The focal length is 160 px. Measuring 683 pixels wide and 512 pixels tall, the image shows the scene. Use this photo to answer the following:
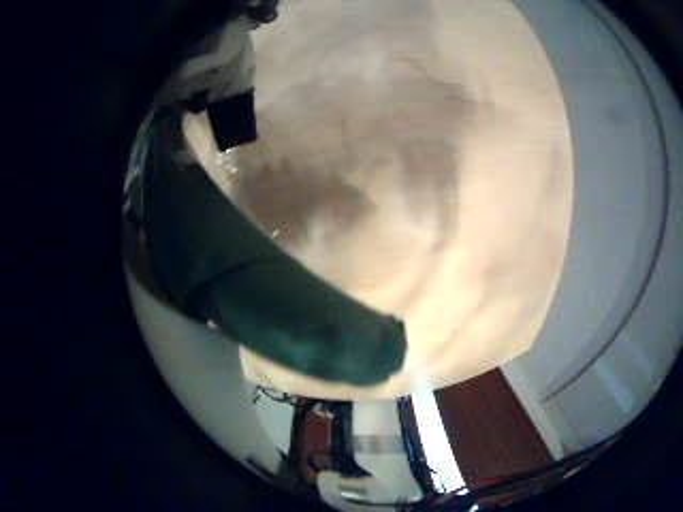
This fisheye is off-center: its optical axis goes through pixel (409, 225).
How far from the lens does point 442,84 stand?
88 millimetres

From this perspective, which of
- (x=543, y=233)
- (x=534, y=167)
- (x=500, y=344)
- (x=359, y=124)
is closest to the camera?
(x=359, y=124)

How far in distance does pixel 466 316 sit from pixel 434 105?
7.52 inches

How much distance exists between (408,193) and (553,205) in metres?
0.15

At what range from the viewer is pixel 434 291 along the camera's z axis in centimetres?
13.2

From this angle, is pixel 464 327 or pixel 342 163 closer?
pixel 342 163

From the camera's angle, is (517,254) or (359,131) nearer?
(359,131)

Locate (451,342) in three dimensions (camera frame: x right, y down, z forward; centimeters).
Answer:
(4.8, 13.7, 15.8)

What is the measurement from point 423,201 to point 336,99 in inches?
3.65

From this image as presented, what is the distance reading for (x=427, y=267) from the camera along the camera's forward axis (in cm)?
12.4

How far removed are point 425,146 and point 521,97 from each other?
10.7 centimetres

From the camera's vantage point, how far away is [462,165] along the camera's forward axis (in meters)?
0.11

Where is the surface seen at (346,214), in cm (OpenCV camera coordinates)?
(-4.3, -0.7, 10.4)

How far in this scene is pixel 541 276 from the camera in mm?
155

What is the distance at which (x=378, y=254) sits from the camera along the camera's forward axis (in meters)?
0.12

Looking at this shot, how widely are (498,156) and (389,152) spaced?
0.271 feet

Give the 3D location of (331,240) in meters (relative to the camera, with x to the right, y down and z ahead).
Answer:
(-0.056, 0.010, 0.106)

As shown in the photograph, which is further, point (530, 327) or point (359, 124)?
point (530, 327)

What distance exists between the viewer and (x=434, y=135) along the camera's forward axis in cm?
9.8

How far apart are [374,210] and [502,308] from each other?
176 mm

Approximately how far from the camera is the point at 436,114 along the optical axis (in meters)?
0.09

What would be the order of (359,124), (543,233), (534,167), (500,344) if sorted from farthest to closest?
(500,344) > (543,233) > (534,167) > (359,124)

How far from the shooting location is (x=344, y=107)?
8.4 centimetres
